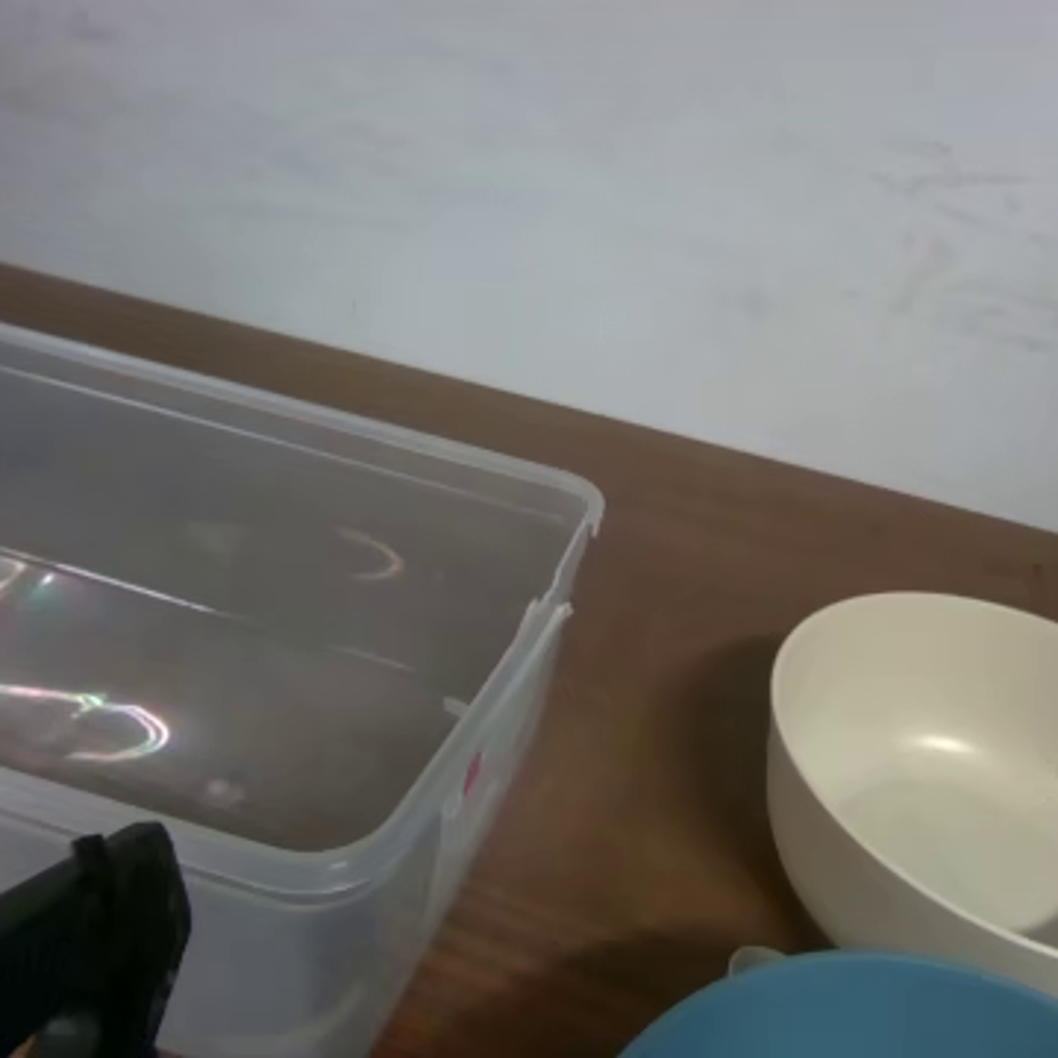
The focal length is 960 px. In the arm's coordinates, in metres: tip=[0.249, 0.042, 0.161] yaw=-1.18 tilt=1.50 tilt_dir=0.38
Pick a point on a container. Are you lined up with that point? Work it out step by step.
Container: pixel (119, 592)
Going straight down, the gripper lands: below the picture
Gap right in the picture: about -0.192 m
Gap up in the picture: about 0.264 m
Picture right, in the arm's axes = (cos(yaw), sin(yaw)) = (cos(-1.18), sin(-1.18)) = (0.381, -0.925)
Picture up, in the arm's axes = (-sin(yaw), cos(yaw)) = (0.925, 0.381)
Move = gap right * picture right + gap up * picture up = -0.192 * (0.381, -0.925) + 0.264 * (0.925, 0.381) = (0.171, 0.278) m
Goal = tip + move = (0.249, 0.042) + (0.171, 0.278) = (0.420, 0.320) m
Distance to move = sqrt(0.171^2 + 0.278^2) = 0.326 m
Lined up (within 0.02 m)? 0.326 >= 0.02, so no
